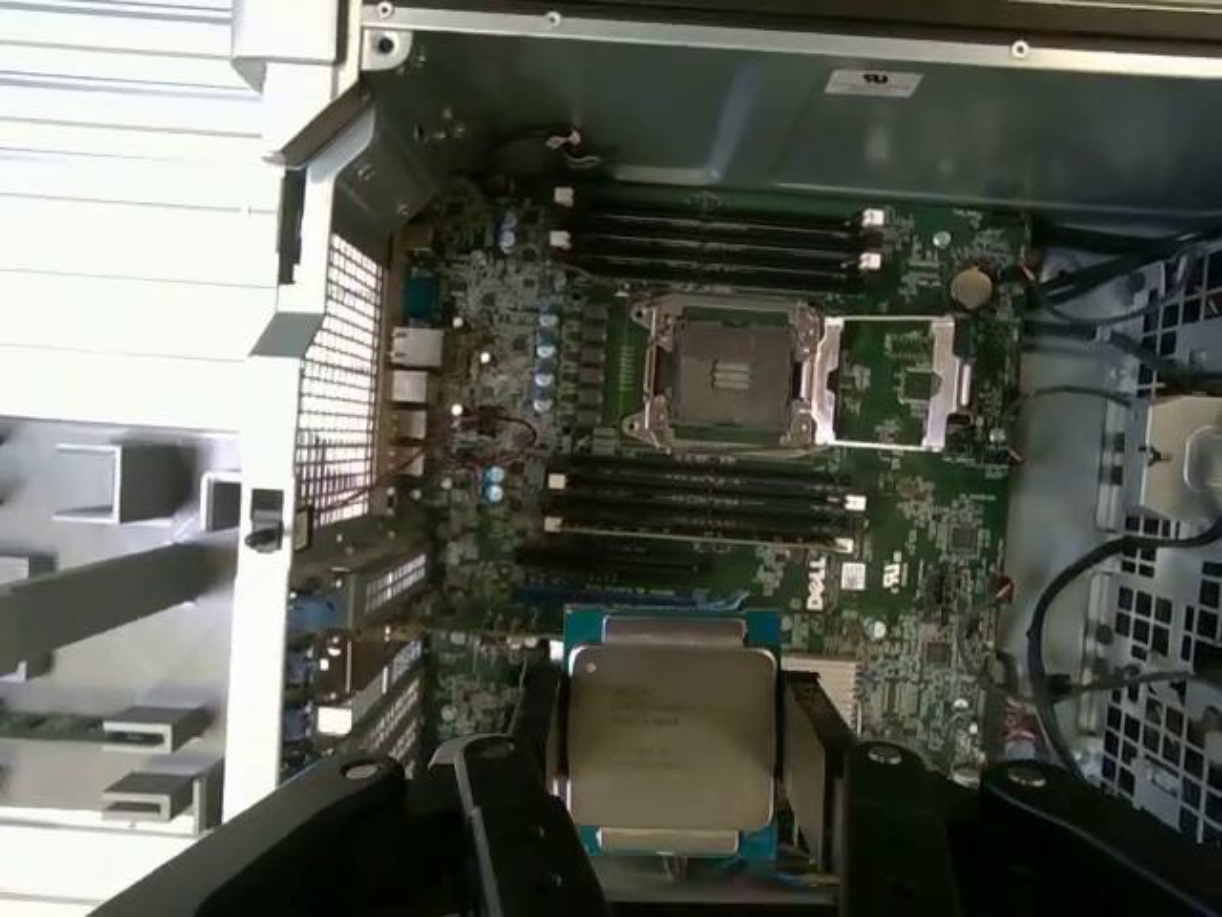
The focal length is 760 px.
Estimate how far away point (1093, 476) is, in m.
0.39
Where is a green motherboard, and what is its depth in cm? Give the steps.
Position in the image: (617, 449)
Endpoints: (399, 452), (1007, 491)
Size in the image = sqrt((1007 - 399)**2 + (491 - 452)**2) = 609 px
Physical size ~ 29.8 cm
Distance = focal length * physical size / size in the image = 760 * 29.8 / 609 = 37.2 cm
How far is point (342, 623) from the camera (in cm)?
26.9
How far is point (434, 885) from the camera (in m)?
0.10
